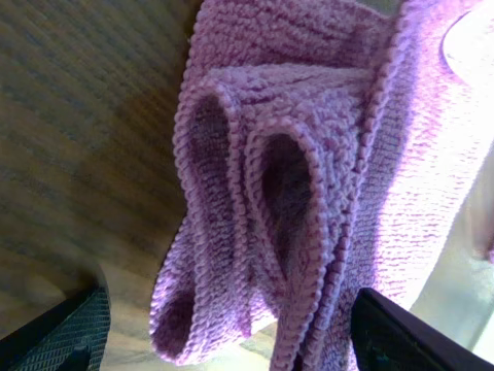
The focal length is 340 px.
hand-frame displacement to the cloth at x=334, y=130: 2.2 centimeters to the right, 5.3 centimeters up, 0.8 centimeters back
